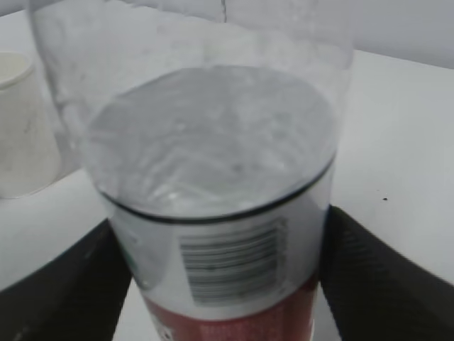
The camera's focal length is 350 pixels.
[INFO] the cup near (29, 150) lateral offset from jaws: 5.0 inches to the left
[INFO] the cup near (29, 150) approach depth from the jaw tips: 4.6 inches
